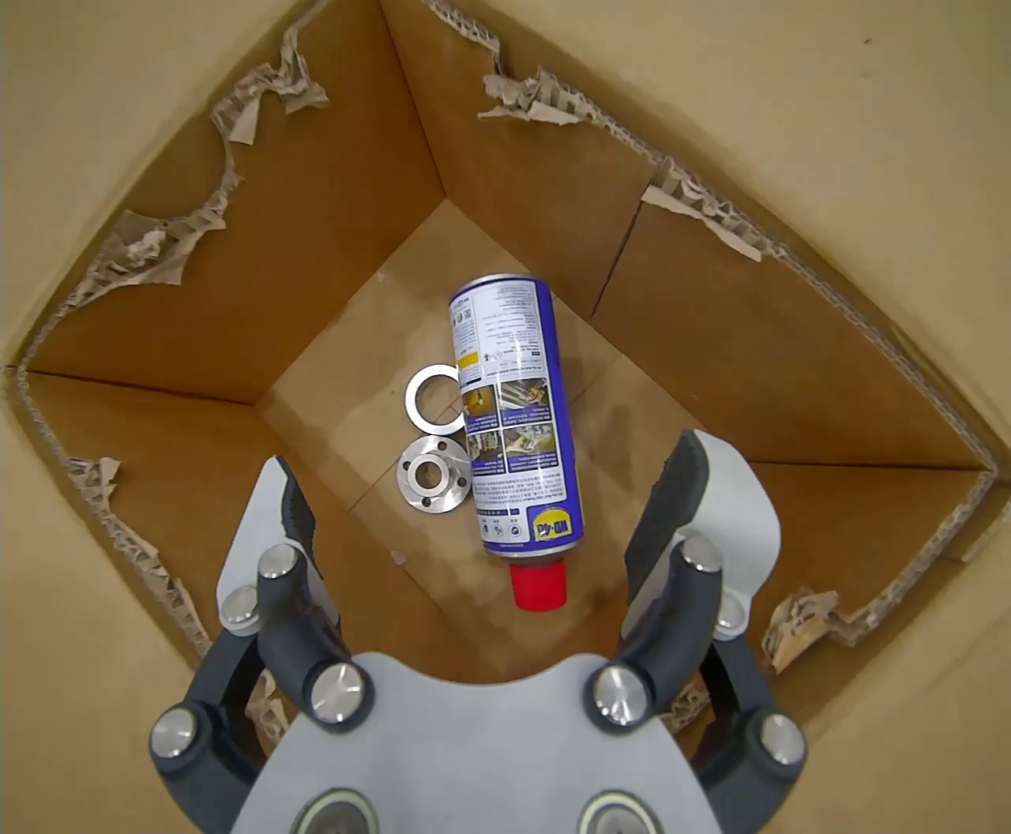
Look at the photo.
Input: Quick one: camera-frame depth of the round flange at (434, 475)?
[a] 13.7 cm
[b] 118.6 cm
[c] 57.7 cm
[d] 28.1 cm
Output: d
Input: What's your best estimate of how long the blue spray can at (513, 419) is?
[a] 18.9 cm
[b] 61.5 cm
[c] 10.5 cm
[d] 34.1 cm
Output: a
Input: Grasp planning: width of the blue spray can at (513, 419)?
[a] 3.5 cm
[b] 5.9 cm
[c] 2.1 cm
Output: b
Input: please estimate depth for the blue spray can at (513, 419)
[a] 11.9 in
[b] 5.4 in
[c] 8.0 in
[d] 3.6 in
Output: c
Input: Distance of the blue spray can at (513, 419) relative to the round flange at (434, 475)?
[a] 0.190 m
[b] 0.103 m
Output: b
